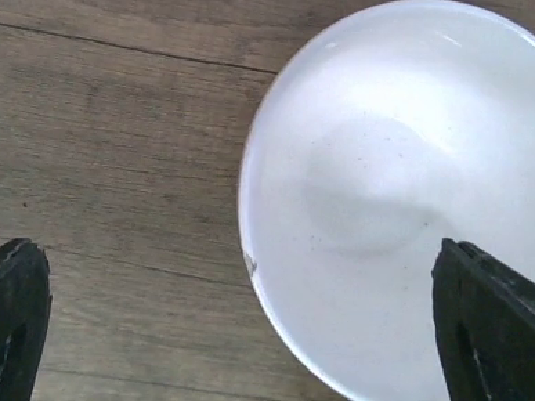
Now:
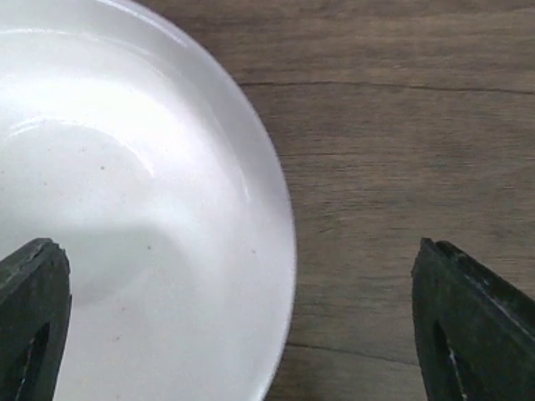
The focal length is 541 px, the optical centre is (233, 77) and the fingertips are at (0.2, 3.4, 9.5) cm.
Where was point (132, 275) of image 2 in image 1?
[410, 243]
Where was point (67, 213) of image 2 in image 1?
[373, 188]
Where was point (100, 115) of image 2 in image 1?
[410, 113]
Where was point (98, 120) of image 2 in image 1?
[406, 118]
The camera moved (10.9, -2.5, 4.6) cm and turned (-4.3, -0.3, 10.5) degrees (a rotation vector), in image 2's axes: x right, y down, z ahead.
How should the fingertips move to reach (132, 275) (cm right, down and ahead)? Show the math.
Same point in image 1: (410, 243)
Lens distortion: small
With the camera's turn undone = (410, 243) rotated by (4.3, 0.3, -10.5) degrees = (433, 166)
Shift in x = 433 - 132 = 301 px
Pixels from centre = 433 - 233 = 200 px
Depth = (focal length × move right - pixels from centre × move ahead) / shift = (541 × 10.9 - 200 × 4.6) / 301 = (5896.9 - 920) / 301 = 4976.9 / 301 = 16.5 cm
Right of the camera = (x - centre x) × depth / focal length = (132 - 233) × 16.5 / 541 = -3.1 cm
Down from the camera = (y - centre y) × depth / focal length = (275 - 77) × 16.5 / 541 = 6.0 cm
Offset = (right, down, depth) - fingertips = (-3.1, 6.0, 16.5) - (0.2, 3.4, 9.5) = (-3.3, 2.6, 7.0) cm
Between the fingers? no
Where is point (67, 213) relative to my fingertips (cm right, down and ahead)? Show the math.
Same point in image 1: (373, 188)
Lens distortion: small
With the camera's turn undone = (373, 188) rotated by (4.3, 0.3, -10.5) degrees = (389, 119)
Shift in x = 389 - 67 = 322 px
Pixels from centre = 389 - 233 = 156 px
Depth = (focal length × move right - pixels from centre × move ahead) / shift = (541 × 10.9 - 156 × 4.6) / 322 = (5896.9 - 717.6) / 322 = 5179.3 / 322 = 16.1 cm
Right of the camera = (x - centre x) × depth / focal length = (67 - 233) × 16.1 / 541 = -4.9 cm
Down from the camera = (y - centre y) × depth / focal length = (213 - 77) × 16.1 / 541 = 4.0 cm
Offset = (right, down, depth) - fingertips = (-4.9, 4.0, 16.1) - (0.2, 3.4, 9.5) = (-5.1, 0.6, 6.6) cm
Between the fingers? no
